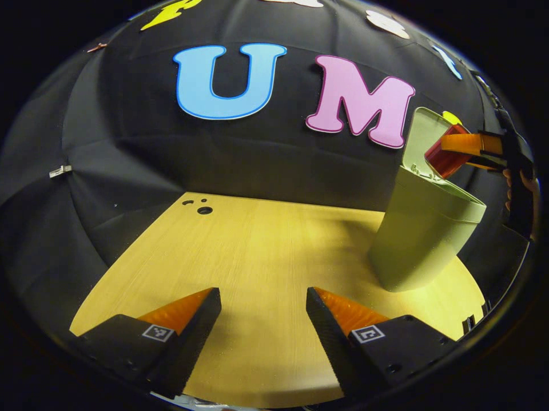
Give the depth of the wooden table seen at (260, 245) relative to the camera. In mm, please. I'd estimate 479 mm.
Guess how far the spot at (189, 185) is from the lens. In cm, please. It's 65.3 cm away.
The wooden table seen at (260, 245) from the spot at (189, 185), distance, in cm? About 40.3 cm.
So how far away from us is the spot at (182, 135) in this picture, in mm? 503 mm, roughly.
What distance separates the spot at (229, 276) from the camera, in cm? Roughly 36.3 cm.
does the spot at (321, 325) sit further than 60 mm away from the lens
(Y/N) Y
